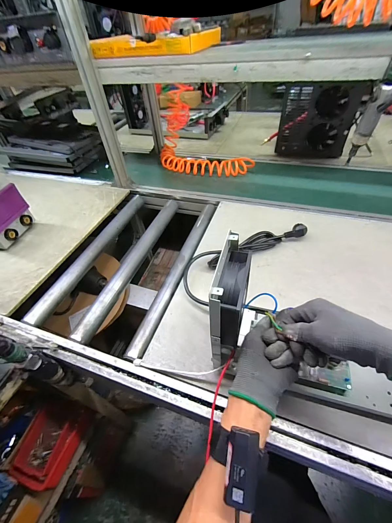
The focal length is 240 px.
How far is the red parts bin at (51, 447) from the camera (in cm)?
70.4
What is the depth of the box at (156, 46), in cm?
70.2
